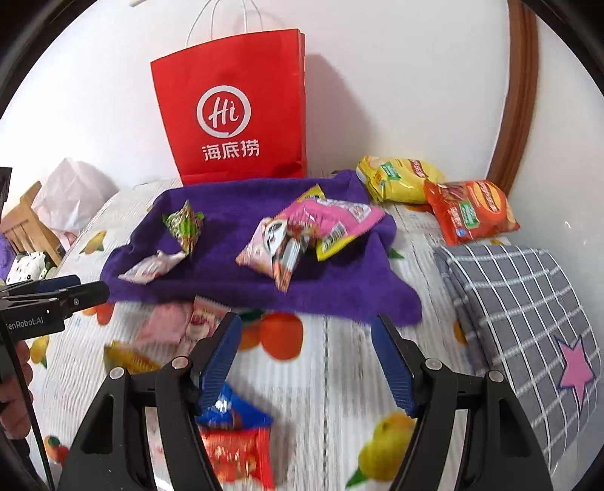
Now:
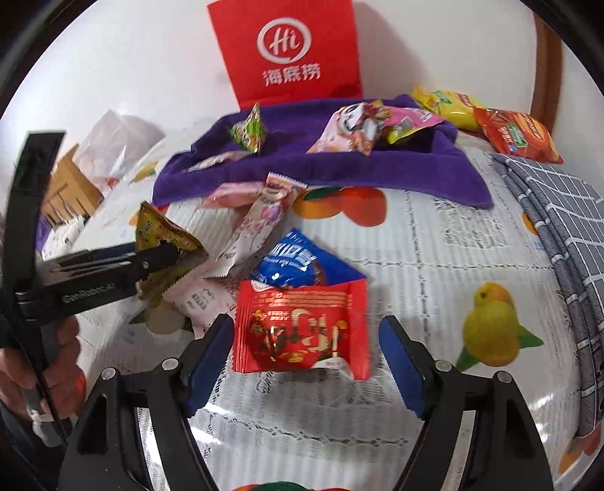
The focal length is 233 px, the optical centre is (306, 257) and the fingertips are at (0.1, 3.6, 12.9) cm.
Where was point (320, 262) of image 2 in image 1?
[235, 409]
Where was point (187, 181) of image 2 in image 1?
[125, 289]
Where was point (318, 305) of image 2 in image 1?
[233, 447]
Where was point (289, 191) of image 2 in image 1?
[212, 325]
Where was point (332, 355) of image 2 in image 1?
[246, 476]
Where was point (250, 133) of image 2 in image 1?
[182, 234]
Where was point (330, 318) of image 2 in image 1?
[242, 456]
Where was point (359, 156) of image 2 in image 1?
[277, 292]
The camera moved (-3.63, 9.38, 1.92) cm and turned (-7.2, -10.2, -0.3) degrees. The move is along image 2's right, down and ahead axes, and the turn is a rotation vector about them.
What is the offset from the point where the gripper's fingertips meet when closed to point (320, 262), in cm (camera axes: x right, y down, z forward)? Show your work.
In image 1: (235, 409)
Lens distortion: too large to triangulate
Depth by eye ≈ 14.7 cm
Right of the camera = (x − centre x) × depth ÷ focal length = (320 − 306) × 14.7 ÷ 233 = 0.9 cm
Down from the camera = (y − centre y) × depth ÷ focal length = (262 − 257) × 14.7 ÷ 233 = 0.3 cm
Offset = (right, down, depth) − fingertips = (0.9, 0.3, 14.7) − (0.1, 3.6, 12.9) = (0.8, -3.3, 1.8) cm
If I closed now, would that point be between the fingertips? no
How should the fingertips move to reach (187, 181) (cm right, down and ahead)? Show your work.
In image 1: (125, 289)
Lens distortion: too large to triangulate
Depth by eye ≈ 23.1 cm
Right of the camera ≈ -13.7 cm
Down from the camera ≈ -8.7 cm
Offset = (right, down, depth) − fingertips = (-13.7, -8.7, 23.1) − (0.1, 3.6, 12.9) = (-13.8, -12.3, 10.2) cm
If I closed now, would that point be between the fingertips? no
